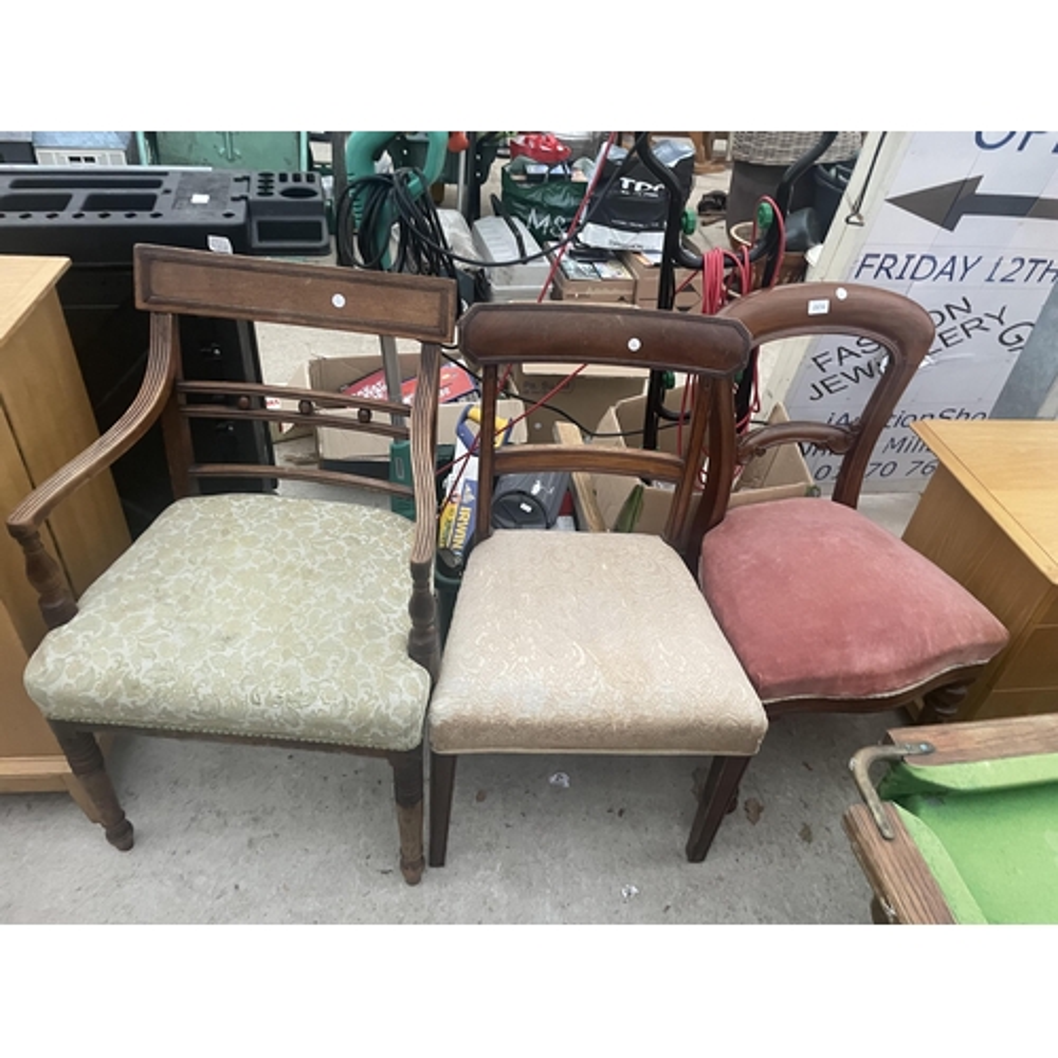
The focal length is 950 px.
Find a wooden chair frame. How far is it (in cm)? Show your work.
Position in the image: (612, 350)
Endpoints: (439, 866), (646, 312)
Span in the image = sqrt((646 - 439)^2 + (866 - 312)^2) = 591 px
Actual span: about 81.2 cm
Distance = focal length * actual span / span in the image = 950 * 81.2 / 591 = 130.5 cm
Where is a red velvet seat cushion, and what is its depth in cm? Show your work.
Position in the image: (836, 604)
Endpoints: (701, 561), (995, 652)
Span in the image = sqrt((995 - 701)^2 + (652 - 561)^2) = 308 px
Actual span: about 44.4 cm
Distance = focal length * actual span / span in the image = 950 * 44.4 / 308 = 136.9 cm
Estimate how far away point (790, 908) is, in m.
1.44
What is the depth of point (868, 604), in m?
1.35
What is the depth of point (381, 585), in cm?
131.1
